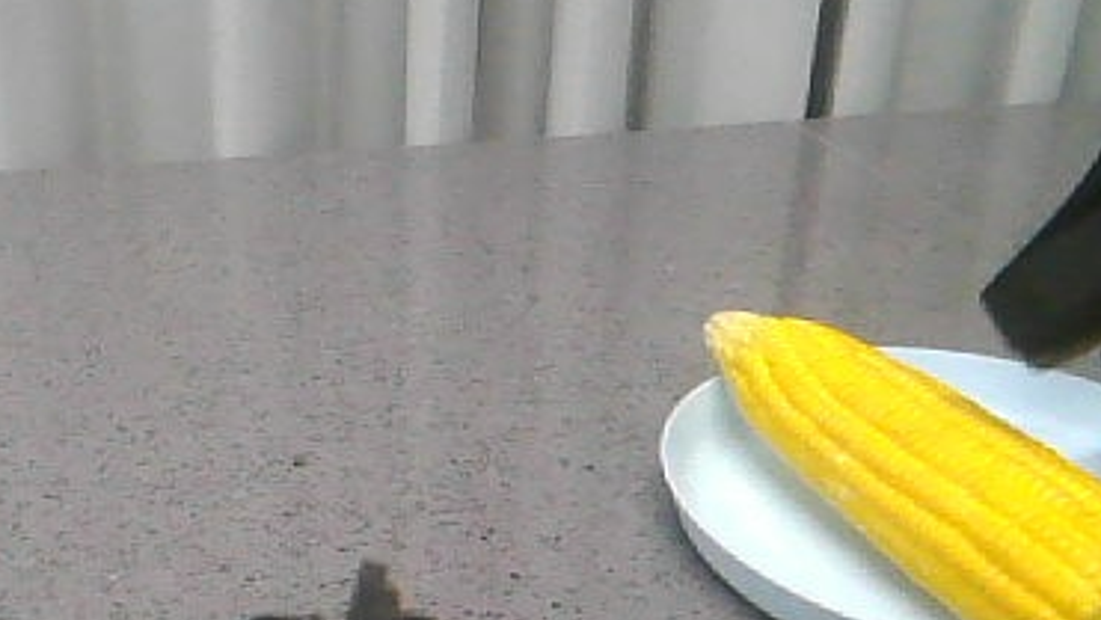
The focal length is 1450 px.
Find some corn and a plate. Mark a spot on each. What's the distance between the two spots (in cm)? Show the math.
Corn: at (1052, 565), depth ~ 37.5 cm
Plate: at (764, 529), depth ~ 44.4 cm
Difference in the image plane ~ 5.3 cm
Depth difference = 44.4 - 37.5 = 6.9 cm
Total distance = sqrt(difference in the image plane**2 + depth difference**2) = sqrt(5.3**2 + 6.9**2) = 8.7 cm
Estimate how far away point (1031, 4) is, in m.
0.871
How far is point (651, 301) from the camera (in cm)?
61.2
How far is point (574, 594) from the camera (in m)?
0.421
